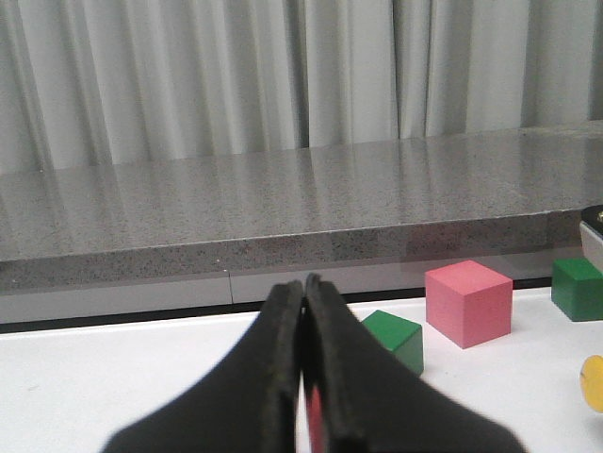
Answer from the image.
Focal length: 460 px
How far do you reckon the spot at x=402, y=239 is from the spot at x=436, y=35? Report lengths in centimetres. Digits only.
69.7
Is the spot at x=519, y=60 out past 50 cm from the camera?
yes
Find the distance between the spot at x=436, y=35 and the camera. Report lengths in centimetres. Digits only.
105.8
What's the camera's distance to the spot at x=578, y=99? Report lengths in centimetres. Digits only.
111.7
